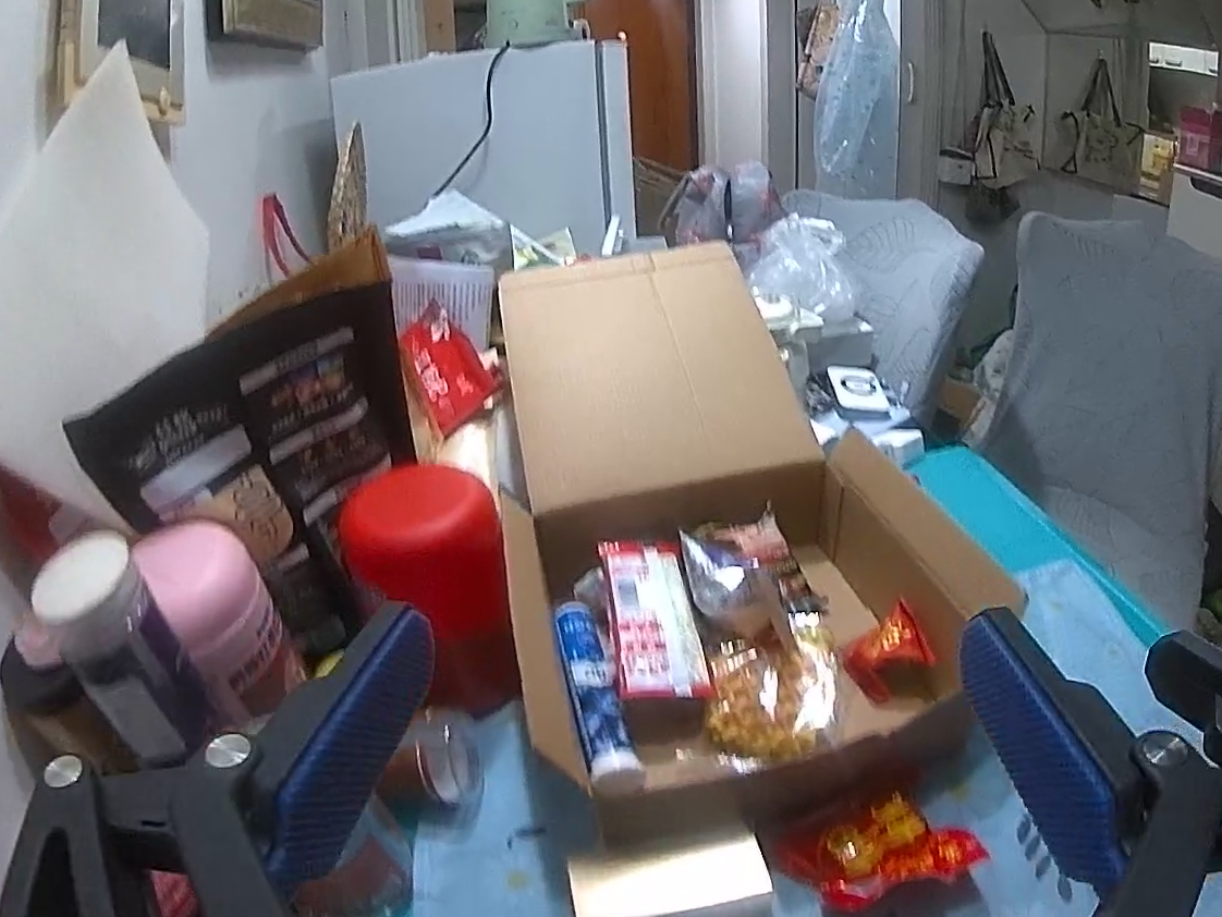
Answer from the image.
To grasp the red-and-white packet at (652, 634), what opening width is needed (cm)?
5.4 cm
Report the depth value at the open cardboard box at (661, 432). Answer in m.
0.518 m
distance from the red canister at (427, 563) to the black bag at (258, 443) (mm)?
150 mm
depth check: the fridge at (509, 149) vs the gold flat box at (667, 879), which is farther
the fridge
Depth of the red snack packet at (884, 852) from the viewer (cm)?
28.9 cm
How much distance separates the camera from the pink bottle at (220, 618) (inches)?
11.6 in
